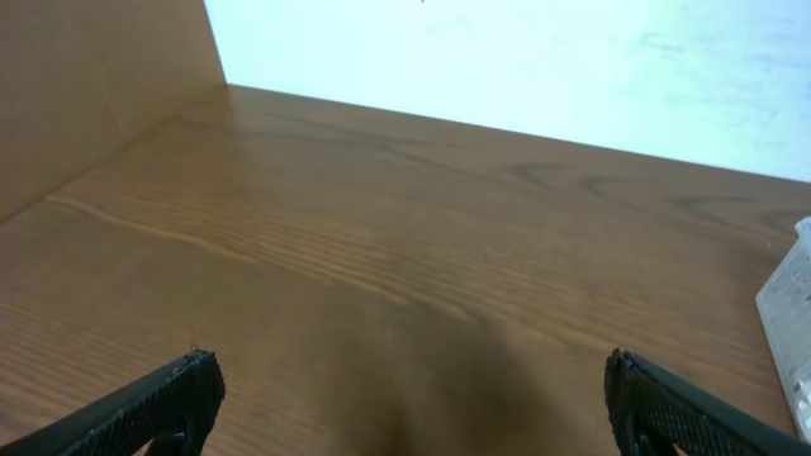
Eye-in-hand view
how much further forward from the gripper tips to the white basket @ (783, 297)
In millimeters, please. A rough figure will do. 212
In which direction and by how much should the end effector translate sideways to align with the white basket? In millimeters, please. A rough figure will do. Count right as positive. 315
